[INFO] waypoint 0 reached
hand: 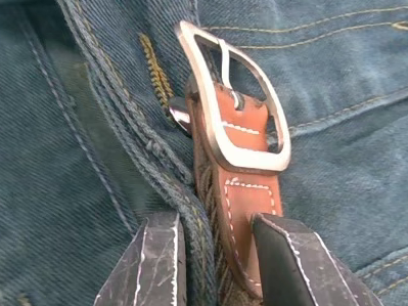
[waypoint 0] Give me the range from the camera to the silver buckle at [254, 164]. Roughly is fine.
4in
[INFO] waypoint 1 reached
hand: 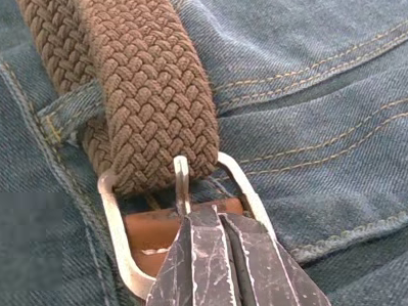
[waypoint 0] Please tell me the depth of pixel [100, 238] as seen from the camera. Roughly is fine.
4in
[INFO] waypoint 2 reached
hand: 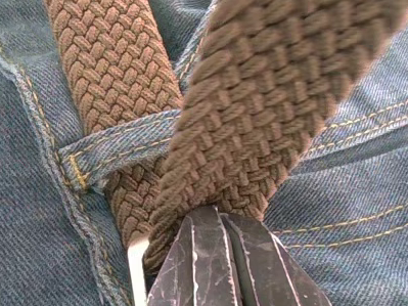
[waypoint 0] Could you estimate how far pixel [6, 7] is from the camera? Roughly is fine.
6in
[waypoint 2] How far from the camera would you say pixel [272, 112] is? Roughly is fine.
3in
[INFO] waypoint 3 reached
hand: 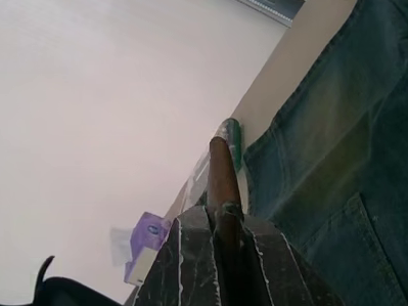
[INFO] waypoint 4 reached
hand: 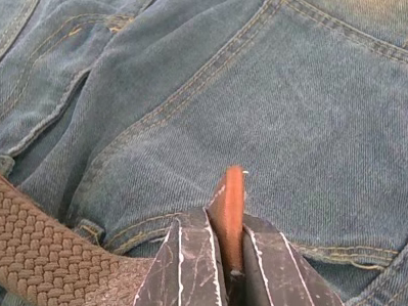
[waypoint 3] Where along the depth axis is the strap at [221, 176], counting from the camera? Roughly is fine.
4in
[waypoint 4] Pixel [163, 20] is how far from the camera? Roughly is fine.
10in
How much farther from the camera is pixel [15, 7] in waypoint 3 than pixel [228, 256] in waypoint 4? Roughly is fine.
30in
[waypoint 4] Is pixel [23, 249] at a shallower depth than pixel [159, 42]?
yes
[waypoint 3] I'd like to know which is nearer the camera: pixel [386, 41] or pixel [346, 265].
pixel [346, 265]
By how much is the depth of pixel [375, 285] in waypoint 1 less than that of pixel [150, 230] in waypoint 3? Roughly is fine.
27in
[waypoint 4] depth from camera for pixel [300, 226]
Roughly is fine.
7in
